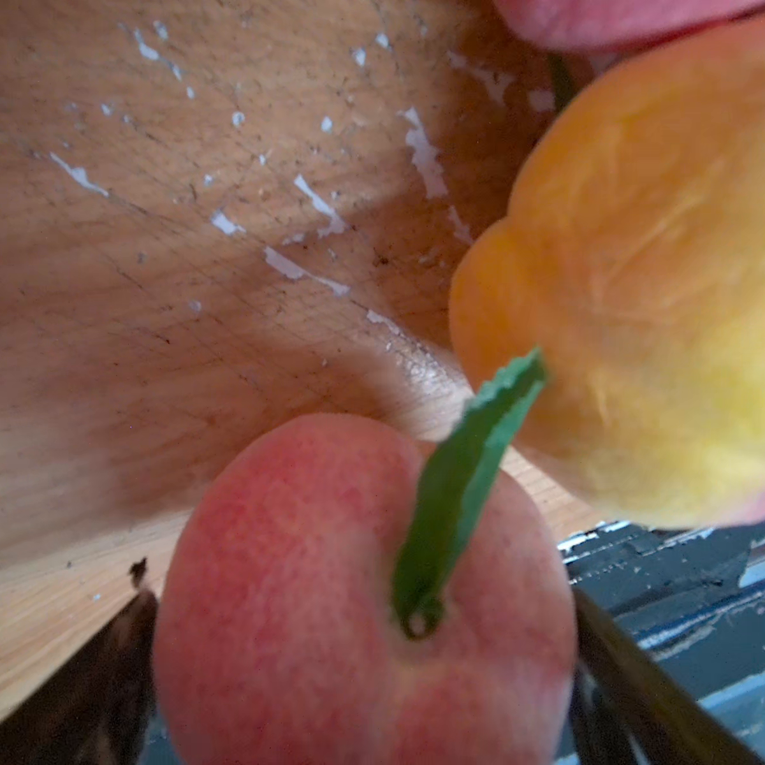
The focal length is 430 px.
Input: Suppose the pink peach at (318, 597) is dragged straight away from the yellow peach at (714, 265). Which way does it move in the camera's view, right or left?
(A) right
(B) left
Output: B
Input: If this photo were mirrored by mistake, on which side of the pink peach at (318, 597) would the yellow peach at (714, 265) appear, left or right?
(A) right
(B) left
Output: B
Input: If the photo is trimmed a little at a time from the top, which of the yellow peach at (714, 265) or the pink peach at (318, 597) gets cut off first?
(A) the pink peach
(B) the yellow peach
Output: B
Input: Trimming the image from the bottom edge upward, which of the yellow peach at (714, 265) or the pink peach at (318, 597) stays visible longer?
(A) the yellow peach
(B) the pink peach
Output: A
